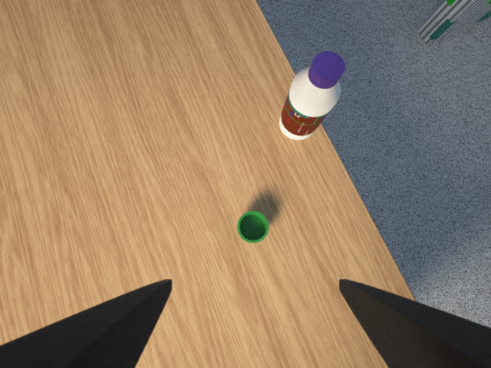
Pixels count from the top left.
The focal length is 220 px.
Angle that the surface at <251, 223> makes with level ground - 0 deg
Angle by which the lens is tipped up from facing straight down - 10 deg
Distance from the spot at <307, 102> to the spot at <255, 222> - 15.3 centimeters
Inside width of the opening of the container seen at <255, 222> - 3.2 centimeters
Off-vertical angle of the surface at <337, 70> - 90 deg
